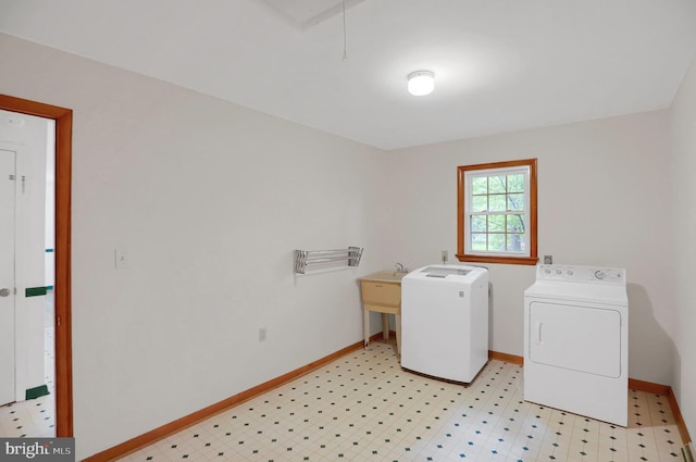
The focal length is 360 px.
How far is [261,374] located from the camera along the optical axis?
10.3ft

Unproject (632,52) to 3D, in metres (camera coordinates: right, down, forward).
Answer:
(1.62, -1.02, 2.07)

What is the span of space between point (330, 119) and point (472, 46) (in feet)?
5.28

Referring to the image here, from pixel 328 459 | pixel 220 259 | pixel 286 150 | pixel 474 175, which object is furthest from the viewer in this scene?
pixel 474 175

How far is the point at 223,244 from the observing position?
112 inches

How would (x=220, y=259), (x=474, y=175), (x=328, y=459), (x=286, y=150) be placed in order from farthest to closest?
(x=474, y=175)
(x=286, y=150)
(x=220, y=259)
(x=328, y=459)

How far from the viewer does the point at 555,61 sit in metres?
2.18

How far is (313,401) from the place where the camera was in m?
2.98

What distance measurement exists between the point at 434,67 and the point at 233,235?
1.92 metres

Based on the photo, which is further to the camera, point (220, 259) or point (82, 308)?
point (220, 259)

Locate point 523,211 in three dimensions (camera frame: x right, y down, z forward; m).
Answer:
(1.82, -0.20, 3.76)

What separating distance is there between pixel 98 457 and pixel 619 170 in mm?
4453

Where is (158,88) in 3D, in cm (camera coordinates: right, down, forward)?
(-127, -96, 244)

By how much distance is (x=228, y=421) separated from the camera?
2672 millimetres

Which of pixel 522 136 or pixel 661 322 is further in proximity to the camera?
pixel 522 136

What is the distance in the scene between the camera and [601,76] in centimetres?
240

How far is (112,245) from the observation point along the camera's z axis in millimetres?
2234

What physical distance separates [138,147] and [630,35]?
2894 mm

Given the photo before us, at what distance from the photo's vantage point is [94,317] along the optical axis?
7.07 feet

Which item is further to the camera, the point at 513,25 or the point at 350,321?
the point at 350,321

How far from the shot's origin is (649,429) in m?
2.52

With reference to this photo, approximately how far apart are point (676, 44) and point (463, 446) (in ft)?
8.72

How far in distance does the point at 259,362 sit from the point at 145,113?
2.12 m
